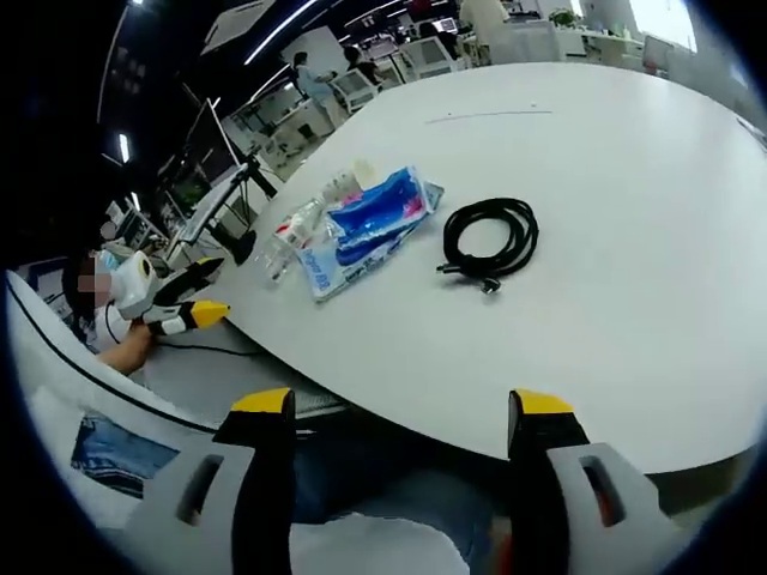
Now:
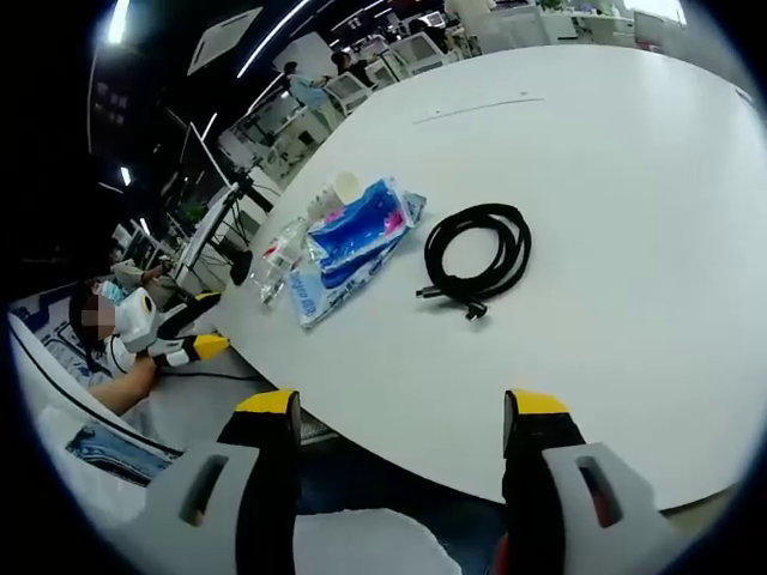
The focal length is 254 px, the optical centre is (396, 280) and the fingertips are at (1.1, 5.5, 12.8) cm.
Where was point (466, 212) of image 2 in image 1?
[481, 204]
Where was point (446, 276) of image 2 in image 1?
[463, 255]
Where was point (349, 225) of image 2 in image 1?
[368, 208]
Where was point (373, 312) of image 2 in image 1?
[390, 287]
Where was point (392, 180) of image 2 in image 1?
[414, 169]
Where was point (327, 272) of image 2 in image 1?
[344, 250]
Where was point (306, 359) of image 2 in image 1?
[317, 332]
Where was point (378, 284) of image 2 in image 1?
[395, 263]
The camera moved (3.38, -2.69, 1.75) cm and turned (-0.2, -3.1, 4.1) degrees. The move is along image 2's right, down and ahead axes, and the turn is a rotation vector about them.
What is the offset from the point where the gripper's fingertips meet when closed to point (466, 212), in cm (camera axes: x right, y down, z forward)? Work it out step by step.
In image 1: (481, 204)
Lens distortion: too large to triangulate
Depth by eye ≈ 25.9 cm
Right of the camera ≈ 7.6 cm
Down from the camera ≈ -7.3 cm
Offset = (right, down, depth) - fingertips = (7.6, -7.3, 25.9) - (1.1, 5.5, 12.8) = (6.5, -12.8, 13.1) cm
Between the fingers? no
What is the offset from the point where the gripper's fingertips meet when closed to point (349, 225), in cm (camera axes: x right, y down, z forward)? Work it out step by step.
In image 1: (368, 208)
Lens distortion: small
Without the rotation = (368, 208) rotated by (0.2, 3.1, -4.1) degrees = (377, 209)
Parallax in x = 377 - 349 = 28 px
Pixels from centre = 377 - 396 = -19 px
Depth = (focal length * move right - pixels from centre * move ahead) / parallax = (254 * 3.38 - (-19) * 1.75) / 28 = (858.52 - (-33.25)) / 28 = 891.77 / 28 = 31.8 cm
Right of the camera ≈ -6.1 cm
Down from the camera ≈ -7.0 cm
Offset = (right, down, depth) - fingertips = (-6.1, -7.0, 31.8) - (1.1, 5.5, 12.8) = (-7.2, -12.5, 19.0) cm
Between the fingers? no
